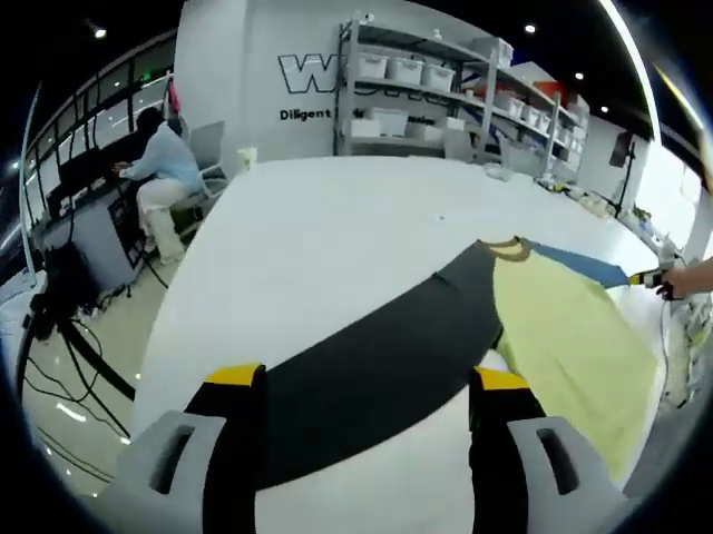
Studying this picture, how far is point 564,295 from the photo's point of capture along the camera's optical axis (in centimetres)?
28.3

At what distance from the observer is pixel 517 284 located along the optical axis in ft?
0.986

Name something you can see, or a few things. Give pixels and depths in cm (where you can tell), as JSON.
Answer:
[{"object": "desk", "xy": [91, 243]}, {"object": "collar", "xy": [508, 247], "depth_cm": 38.8}, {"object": "blue sleeve", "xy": [579, 265]}, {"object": "white table", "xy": [334, 223], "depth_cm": 41.2}]

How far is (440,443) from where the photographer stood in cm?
14.2

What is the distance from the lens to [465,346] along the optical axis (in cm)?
21.7

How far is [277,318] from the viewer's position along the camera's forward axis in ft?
0.781

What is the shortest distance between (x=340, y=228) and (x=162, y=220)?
1.693 meters

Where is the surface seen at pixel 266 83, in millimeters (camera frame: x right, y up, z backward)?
(-935, 1809, -1684)

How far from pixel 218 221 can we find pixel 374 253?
31.8 cm

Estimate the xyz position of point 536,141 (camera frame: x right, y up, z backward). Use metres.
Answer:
(3.018, 2.152, -2.813)

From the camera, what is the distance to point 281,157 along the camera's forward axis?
2216 mm

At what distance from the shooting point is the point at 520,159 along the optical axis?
3.959 feet

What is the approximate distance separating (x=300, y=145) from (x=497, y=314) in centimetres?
250.2

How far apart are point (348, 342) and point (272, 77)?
257.2cm

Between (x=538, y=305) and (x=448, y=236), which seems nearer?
(x=538, y=305)

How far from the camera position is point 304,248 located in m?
0.345

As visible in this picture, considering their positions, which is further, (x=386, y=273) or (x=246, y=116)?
(x=246, y=116)

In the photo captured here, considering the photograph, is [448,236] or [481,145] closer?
[448,236]
